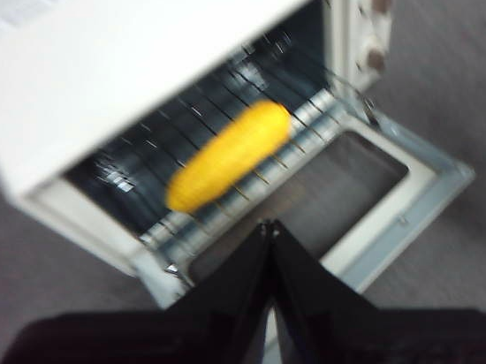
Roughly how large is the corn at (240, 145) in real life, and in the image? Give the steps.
Real size ≈ 14.3 cm
Edges: (168, 206), (285, 109)
Size in pixels = √((285 - 168)² + (206 - 109)²) = 152 px
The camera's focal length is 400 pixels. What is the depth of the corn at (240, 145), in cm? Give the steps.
Distance from the camera = focal length × real size / size in pixels = 400 × 14.3 / 152 = 37.6 cm
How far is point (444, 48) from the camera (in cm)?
52.8
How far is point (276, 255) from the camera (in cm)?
10.4
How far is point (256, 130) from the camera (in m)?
0.363
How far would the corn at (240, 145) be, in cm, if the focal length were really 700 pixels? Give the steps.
Distance from the camera = focal length × real size / size in pixels = 700 × 14.3 / 152 = 65.9 cm
